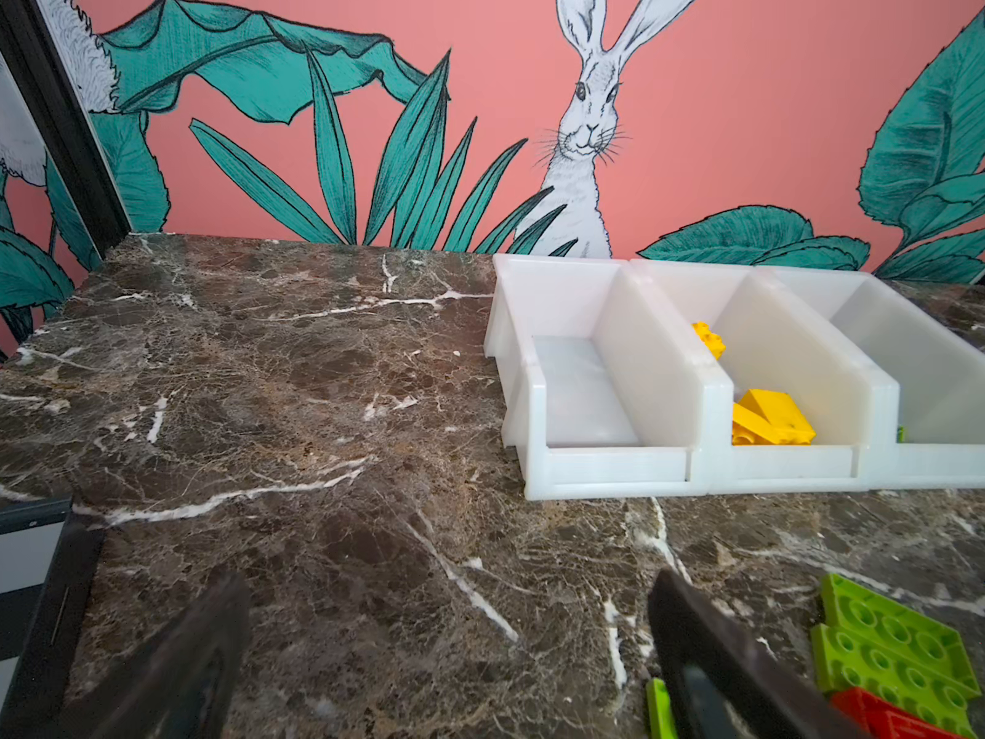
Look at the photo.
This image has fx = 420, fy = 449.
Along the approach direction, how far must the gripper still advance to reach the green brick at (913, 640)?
75 millimeters.
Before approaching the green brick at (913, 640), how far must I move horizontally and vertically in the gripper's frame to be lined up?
262 millimeters to the right and 146 millimeters down.
